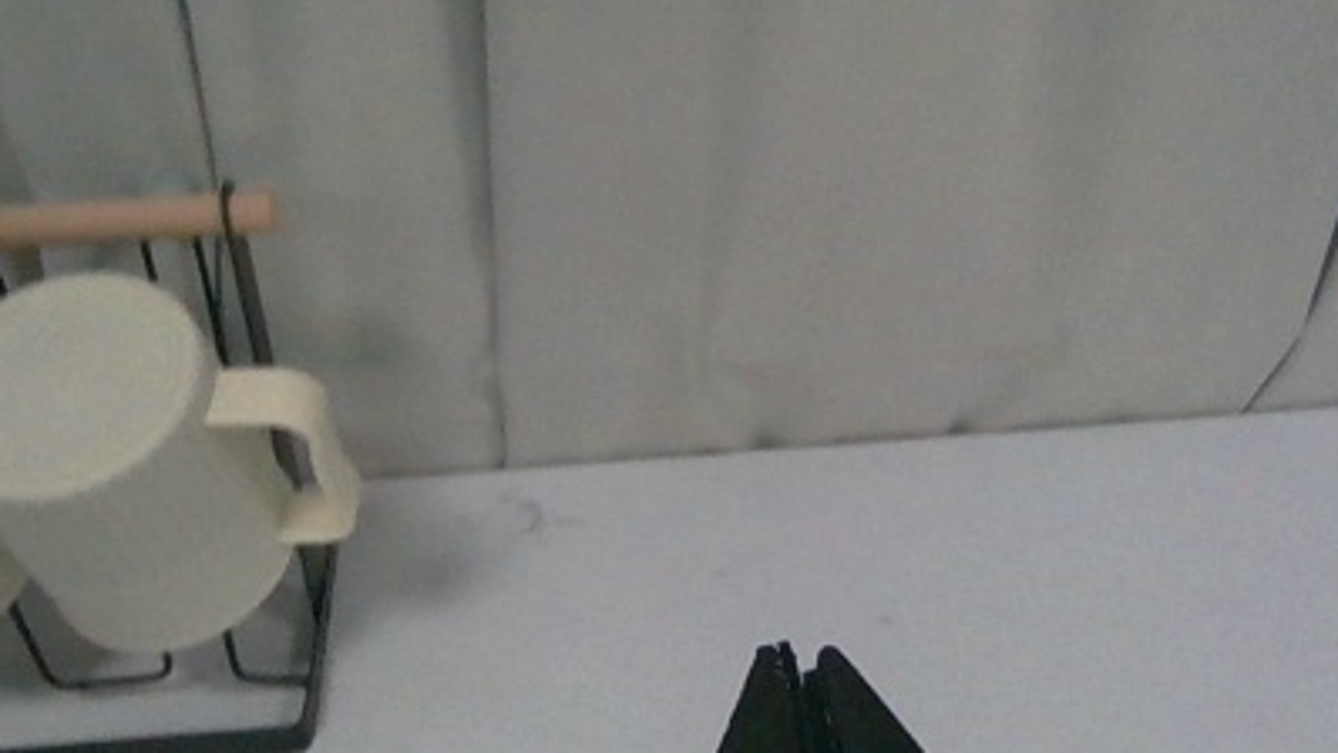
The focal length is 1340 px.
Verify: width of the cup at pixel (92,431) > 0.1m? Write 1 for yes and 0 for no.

0

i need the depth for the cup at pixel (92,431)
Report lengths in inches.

13.8in.

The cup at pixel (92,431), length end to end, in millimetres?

Around 116mm, longest side.

